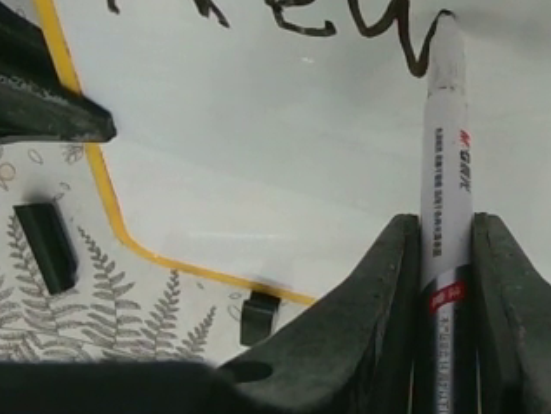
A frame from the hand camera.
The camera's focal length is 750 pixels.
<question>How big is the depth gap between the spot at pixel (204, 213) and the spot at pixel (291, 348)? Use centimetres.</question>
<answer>20.6 cm</answer>
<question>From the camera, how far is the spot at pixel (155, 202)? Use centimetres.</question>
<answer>29.8 cm</answer>
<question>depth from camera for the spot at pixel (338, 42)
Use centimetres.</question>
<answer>19.7 cm</answer>
